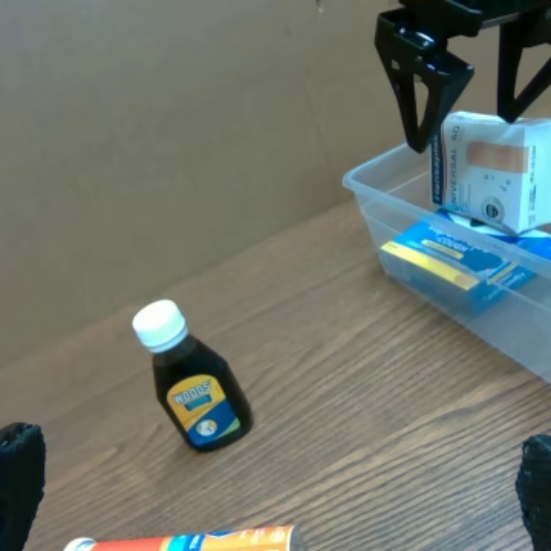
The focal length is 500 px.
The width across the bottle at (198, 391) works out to 5 centimeters.
